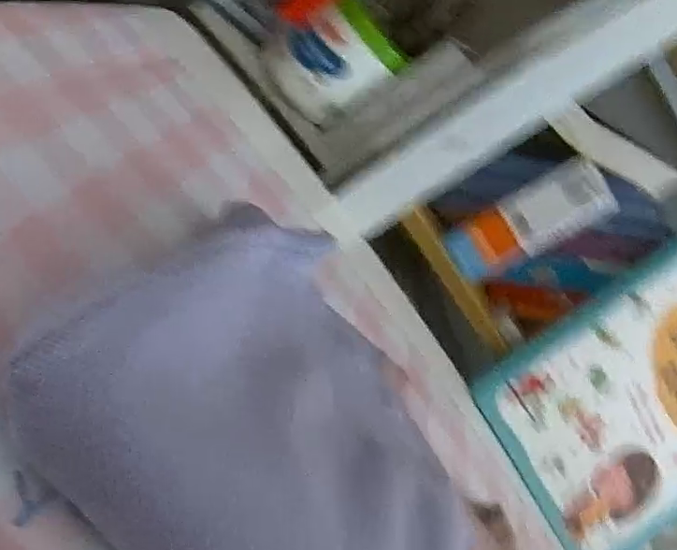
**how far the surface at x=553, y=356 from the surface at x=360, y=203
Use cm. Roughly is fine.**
I get 20 cm.

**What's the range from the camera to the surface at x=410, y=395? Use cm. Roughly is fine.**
Maybe 44 cm.

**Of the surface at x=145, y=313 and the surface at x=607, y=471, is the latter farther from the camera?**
yes

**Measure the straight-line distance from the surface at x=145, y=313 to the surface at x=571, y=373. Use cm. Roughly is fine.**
Somewhere around 46 cm.

